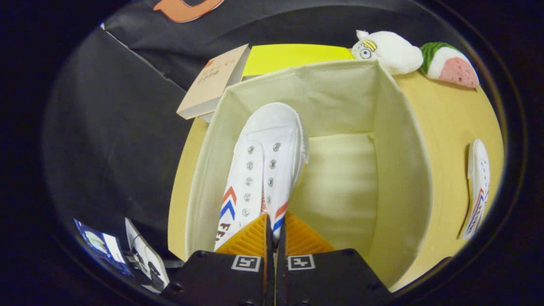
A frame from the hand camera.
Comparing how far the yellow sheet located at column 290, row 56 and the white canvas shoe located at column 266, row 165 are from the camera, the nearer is the white canvas shoe.
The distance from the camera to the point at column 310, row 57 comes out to 11.0 inches.
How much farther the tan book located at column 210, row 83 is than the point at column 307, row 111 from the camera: 3.8 inches.
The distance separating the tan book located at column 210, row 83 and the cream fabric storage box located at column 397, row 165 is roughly 15.3 inches.
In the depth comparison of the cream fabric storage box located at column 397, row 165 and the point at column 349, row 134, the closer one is the cream fabric storage box located at column 397, row 165.
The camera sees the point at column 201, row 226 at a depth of 5.2 inches.
